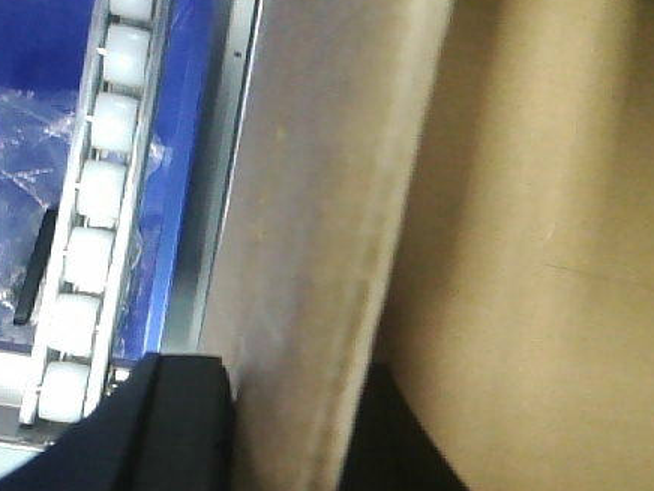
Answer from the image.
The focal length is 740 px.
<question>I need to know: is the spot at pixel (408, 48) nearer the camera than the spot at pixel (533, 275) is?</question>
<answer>Yes</answer>
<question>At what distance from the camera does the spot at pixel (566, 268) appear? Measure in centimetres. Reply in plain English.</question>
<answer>35.6 cm from the camera.</answer>
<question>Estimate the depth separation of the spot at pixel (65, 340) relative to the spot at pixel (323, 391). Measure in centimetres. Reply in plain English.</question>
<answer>I'd say 29.3 cm.</answer>
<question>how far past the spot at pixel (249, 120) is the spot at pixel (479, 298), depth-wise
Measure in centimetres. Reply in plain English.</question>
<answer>19.1 cm.</answer>
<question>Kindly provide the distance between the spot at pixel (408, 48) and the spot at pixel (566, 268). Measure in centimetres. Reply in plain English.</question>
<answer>About 30.2 cm apart.</answer>
